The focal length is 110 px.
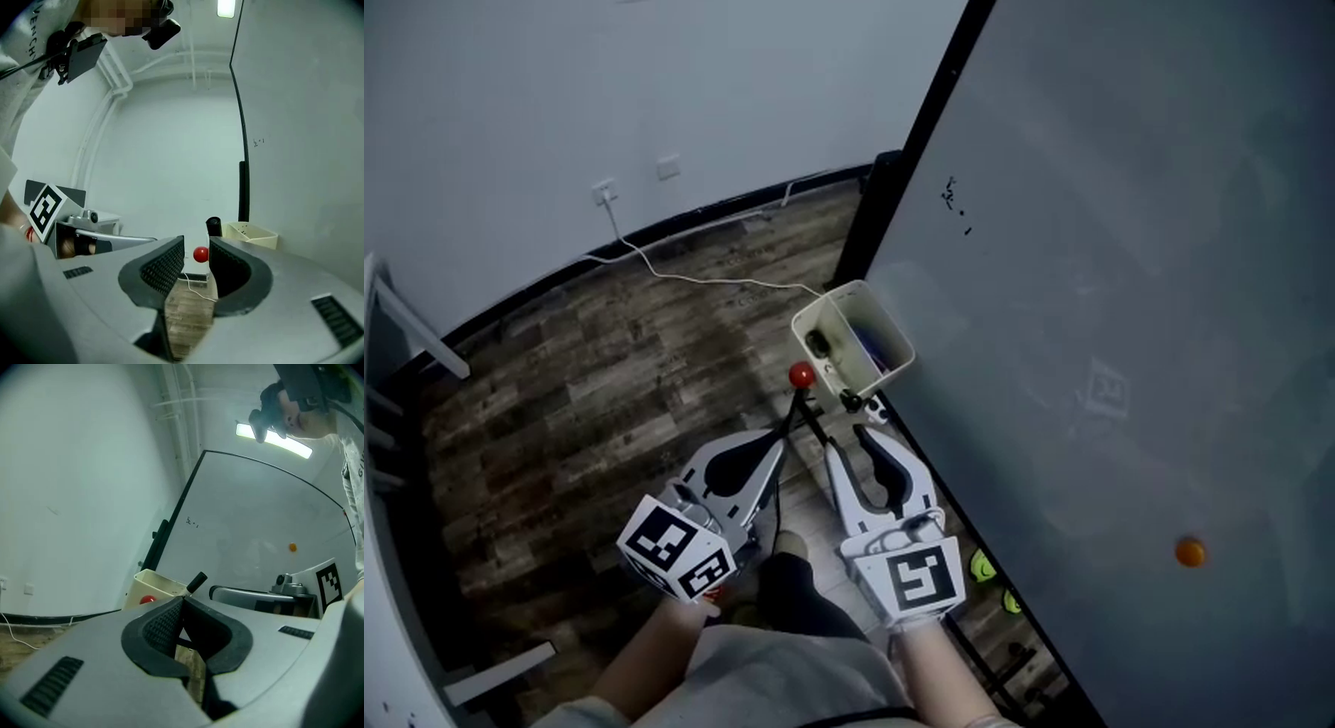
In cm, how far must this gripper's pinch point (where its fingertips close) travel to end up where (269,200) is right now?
16.8

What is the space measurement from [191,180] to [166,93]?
175.1 cm

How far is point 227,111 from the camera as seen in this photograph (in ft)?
4.628

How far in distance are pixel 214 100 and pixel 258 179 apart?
6.312ft

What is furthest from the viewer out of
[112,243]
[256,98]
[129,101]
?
[129,101]

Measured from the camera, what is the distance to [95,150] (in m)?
1.591

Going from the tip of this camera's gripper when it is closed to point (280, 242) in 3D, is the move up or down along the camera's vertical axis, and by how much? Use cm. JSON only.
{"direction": "down", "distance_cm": 4.4}

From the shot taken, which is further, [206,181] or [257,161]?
[206,181]

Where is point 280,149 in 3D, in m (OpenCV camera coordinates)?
(0.167, -0.056, 0.136)

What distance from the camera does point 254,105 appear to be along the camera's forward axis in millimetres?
209

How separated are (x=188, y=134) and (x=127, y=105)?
159.1 cm

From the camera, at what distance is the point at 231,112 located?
1393 mm

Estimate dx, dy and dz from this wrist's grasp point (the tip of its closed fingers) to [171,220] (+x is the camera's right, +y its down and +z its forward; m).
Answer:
(-0.138, 0.427, 1.210)

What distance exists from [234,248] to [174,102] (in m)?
2.112

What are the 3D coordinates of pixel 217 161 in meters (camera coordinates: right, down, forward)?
(0.450, -0.262, 1.318)

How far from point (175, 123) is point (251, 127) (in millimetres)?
1526

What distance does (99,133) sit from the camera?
1.605m

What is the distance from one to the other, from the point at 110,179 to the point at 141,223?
87.5 cm

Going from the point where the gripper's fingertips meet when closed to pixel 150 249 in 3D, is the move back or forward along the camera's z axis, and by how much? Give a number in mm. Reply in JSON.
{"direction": "back", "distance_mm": 30}

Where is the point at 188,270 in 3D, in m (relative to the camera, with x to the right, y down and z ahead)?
(0.067, 1.191, 1.206)

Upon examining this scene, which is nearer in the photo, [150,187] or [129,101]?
[150,187]

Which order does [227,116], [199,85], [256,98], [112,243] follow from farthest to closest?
[199,85] > [227,116] > [256,98] > [112,243]

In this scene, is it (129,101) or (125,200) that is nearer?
(125,200)

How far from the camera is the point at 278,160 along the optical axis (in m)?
0.141

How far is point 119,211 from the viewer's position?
1.481 m

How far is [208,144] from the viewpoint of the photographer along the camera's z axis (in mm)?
1375

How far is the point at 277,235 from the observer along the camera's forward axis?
0.408 feet
